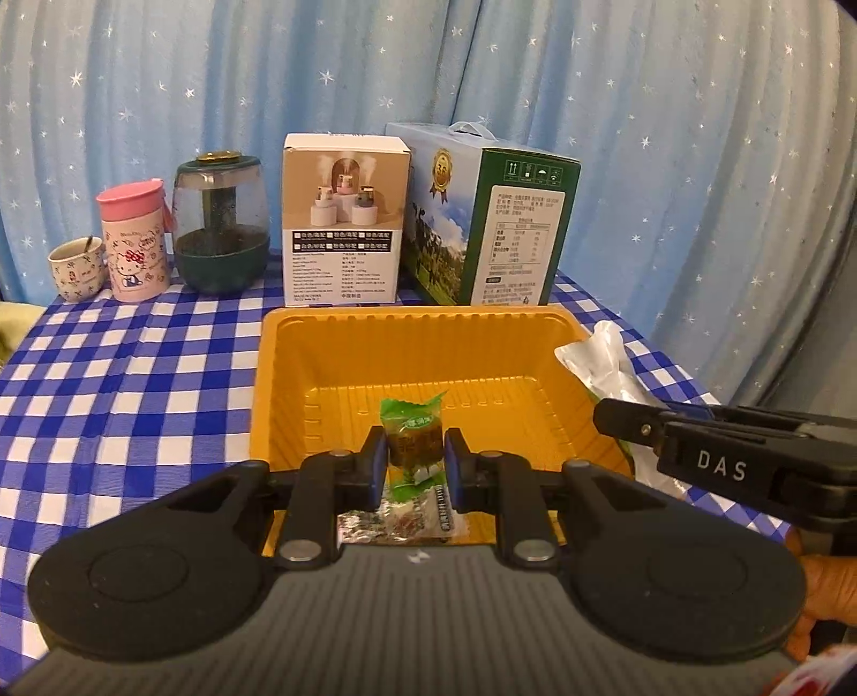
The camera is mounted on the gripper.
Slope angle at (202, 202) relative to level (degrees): 87°
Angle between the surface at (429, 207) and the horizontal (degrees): 89°
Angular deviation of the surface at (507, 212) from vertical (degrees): 1°
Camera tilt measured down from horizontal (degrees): 35°
